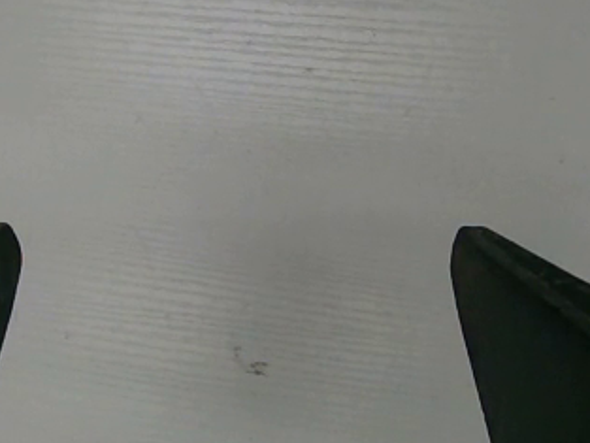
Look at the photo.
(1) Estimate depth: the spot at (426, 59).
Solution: 30.6 centimeters.
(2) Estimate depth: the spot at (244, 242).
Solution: 31.8 centimeters.
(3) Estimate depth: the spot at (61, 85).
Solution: 30.9 centimeters.
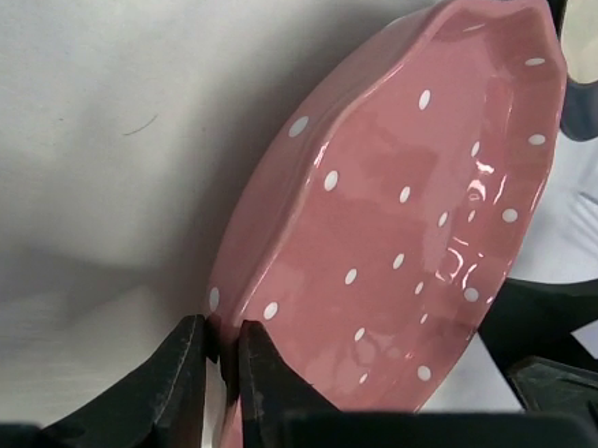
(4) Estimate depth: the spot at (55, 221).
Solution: 12.7 centimeters.
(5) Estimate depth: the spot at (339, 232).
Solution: 18.3 centimeters.
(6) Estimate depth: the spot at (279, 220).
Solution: 12.8 centimeters.
